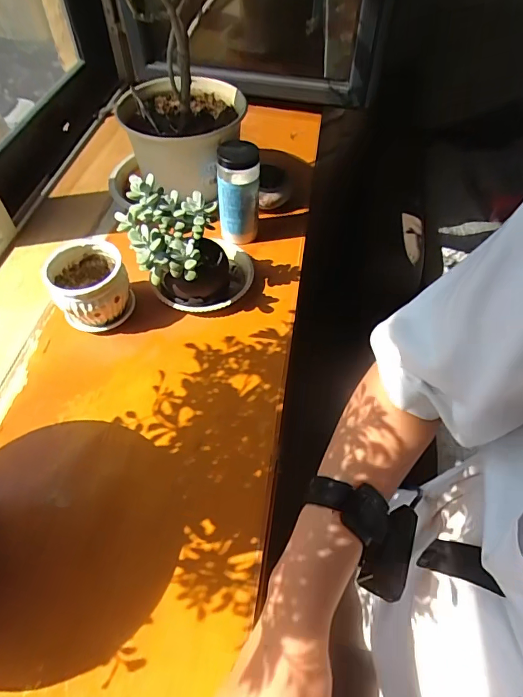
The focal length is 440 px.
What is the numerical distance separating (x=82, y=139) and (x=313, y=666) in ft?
3.32

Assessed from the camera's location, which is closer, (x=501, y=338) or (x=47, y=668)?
(x=501, y=338)

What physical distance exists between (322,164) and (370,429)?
99.8 cm

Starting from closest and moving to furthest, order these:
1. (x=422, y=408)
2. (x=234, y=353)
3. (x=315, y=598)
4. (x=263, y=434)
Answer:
(x=315, y=598) < (x=422, y=408) < (x=263, y=434) < (x=234, y=353)

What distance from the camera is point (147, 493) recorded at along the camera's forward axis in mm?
491

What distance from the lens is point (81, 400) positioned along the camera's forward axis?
564 millimetres

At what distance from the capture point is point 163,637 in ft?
1.35

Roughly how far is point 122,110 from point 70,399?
17.72 inches

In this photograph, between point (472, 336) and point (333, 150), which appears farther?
point (333, 150)

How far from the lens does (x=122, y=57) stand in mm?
965

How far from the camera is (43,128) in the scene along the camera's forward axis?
34.44 inches

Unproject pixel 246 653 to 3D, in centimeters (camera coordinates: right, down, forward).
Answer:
(-1.0, 21.0, 30.3)

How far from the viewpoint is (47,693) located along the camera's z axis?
0.39m

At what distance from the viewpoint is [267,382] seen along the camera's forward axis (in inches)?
22.81

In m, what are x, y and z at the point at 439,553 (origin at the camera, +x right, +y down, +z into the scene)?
(0.140, 0.161, 0.347)

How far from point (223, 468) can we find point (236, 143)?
45.0 cm

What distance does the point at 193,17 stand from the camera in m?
0.63

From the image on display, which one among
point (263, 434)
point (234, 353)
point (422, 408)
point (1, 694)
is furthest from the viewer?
point (234, 353)

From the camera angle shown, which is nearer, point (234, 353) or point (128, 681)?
point (128, 681)

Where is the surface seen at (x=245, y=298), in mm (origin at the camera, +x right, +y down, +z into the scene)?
(-24, -74, 655)

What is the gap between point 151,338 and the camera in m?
0.62

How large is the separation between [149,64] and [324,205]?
59.3cm

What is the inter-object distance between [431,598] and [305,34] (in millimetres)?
1303
